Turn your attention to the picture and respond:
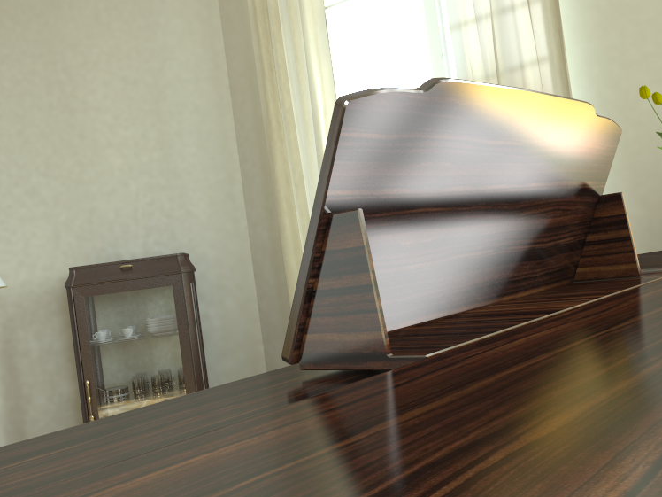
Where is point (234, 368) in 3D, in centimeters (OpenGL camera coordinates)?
(-58, -72, -467)

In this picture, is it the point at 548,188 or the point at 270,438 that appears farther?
the point at 548,188

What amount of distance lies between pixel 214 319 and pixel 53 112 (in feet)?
5.13

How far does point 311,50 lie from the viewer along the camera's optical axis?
3.99 m

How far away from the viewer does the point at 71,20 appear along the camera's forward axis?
4.61 m

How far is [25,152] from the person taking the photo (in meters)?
4.56

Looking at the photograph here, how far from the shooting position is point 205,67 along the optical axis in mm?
4688

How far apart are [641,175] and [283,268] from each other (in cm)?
203

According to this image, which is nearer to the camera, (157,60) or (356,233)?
(356,233)

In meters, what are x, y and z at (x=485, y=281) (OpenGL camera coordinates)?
(0.20, -0.04, -1.06)

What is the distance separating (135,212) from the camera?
4.62 meters

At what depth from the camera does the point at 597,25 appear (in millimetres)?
3340

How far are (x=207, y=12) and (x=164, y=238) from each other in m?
1.39

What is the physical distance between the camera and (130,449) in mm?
534

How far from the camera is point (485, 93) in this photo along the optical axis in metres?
0.89

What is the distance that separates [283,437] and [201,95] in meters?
4.49

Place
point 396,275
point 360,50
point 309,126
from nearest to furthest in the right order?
point 396,275 < point 309,126 < point 360,50

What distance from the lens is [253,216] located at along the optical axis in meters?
4.66

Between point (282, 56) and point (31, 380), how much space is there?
93.7 inches

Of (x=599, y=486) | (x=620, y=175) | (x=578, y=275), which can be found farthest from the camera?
(x=620, y=175)

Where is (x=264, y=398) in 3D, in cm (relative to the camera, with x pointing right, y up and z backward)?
(-6, -13, -68)

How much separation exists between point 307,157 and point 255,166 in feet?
2.08
